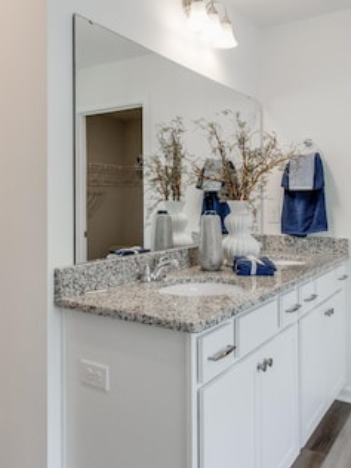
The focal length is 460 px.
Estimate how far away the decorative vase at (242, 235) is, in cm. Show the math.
Edge pixels: (232, 200), (244, 256)
Physical size ≈ 30.0 cm
Size in pixels = √((244 − 232)² + (256 − 200)²) = 57 px
Distance = focal length × physical size / size in pixels = 460 × 30.0 / 57 = 242.1 cm
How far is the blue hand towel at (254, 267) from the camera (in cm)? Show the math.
Edge pixels: (231, 267), (276, 267)
Physical size ≈ 21.0 cm
Size in pixels = 276 − 231 = 45 px
Distance = focal length × physical size / size in pixels = 460 × 21.0 / 45 = 214.7 cm
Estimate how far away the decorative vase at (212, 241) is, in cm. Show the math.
Edge pixels: (209, 210), (211, 270)
Physical size ≈ 29.8 cm
Size in pixels = √((211 − 209)² + (270 − 210)²) = 60 px
Distance = focal length × physical size / size in pixels = 460 × 29.8 / 60 = 228.5 cm
